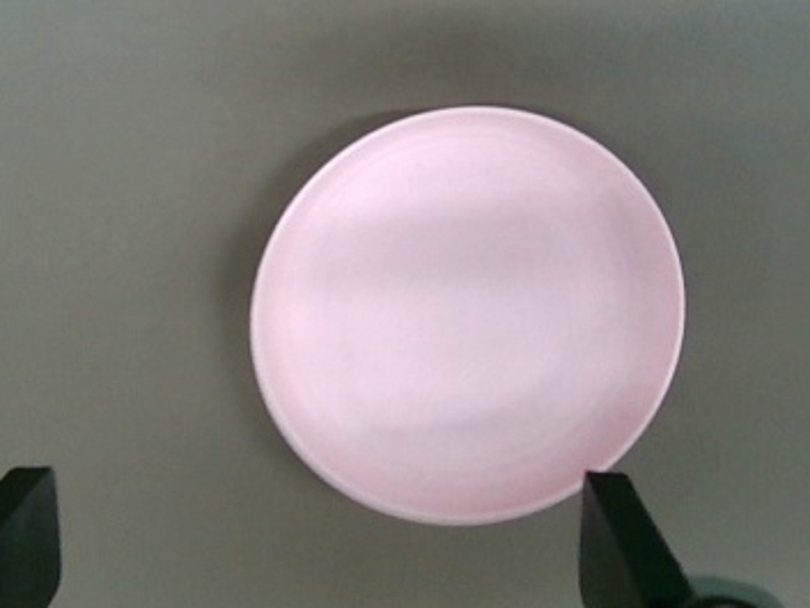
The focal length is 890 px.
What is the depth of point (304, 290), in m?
0.411
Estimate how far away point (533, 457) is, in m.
0.437
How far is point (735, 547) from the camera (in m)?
0.486
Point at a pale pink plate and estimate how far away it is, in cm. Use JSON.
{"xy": [466, 317], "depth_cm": 42.8}
